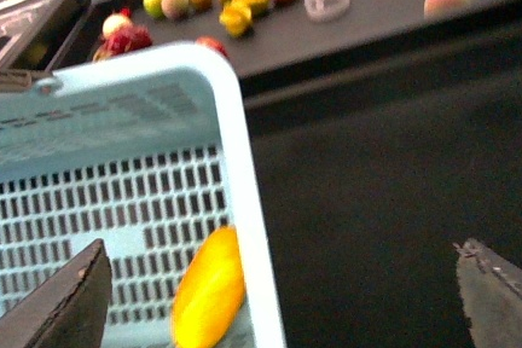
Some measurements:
The basket located at [88, 125]: still ahead of the fingertips after they advance 50 centimetres in the direction they face? Write 1 for yes and 0 for no. Answer: 0
By how much, and which way, is the basket located at [88, 125] off to the side of the gripper? Tell me briefly. Answer: Just about 13 centimetres left.
